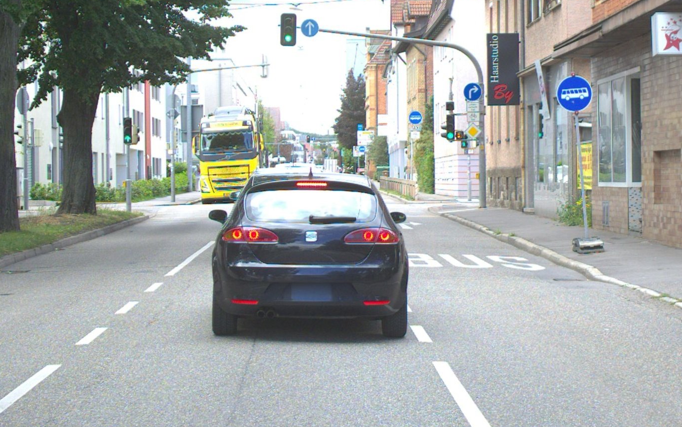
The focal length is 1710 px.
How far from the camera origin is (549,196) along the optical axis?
46.9 meters

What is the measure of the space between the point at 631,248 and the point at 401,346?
612 inches

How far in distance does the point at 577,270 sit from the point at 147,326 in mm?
11760

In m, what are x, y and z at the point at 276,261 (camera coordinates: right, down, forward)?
(-0.54, 0.40, 14.35)

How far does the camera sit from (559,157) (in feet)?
142

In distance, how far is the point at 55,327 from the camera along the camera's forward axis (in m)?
16.5

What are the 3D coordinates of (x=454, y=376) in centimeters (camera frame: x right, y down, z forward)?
(83, 119, 1255)

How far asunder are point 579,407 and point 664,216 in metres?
19.6

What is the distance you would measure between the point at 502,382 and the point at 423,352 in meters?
1.93

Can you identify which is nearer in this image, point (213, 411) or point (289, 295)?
point (213, 411)

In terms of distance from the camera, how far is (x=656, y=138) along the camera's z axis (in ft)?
101

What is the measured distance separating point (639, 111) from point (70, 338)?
741 inches

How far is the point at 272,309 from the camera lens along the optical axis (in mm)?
14252

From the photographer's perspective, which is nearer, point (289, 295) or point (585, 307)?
point (289, 295)

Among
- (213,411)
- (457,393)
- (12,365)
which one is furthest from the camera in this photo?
(12,365)

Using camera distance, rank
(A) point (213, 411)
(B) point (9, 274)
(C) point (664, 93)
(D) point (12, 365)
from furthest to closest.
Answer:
(C) point (664, 93), (B) point (9, 274), (D) point (12, 365), (A) point (213, 411)

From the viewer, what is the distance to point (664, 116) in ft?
98.5

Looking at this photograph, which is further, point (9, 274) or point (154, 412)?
point (9, 274)

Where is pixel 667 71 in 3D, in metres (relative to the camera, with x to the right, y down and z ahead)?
(5.68, -2.46, 29.70)

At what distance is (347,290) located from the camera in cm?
1424

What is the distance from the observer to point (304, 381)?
38.9 ft

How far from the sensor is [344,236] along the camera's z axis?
14.2m

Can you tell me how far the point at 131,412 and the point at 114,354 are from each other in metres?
3.23
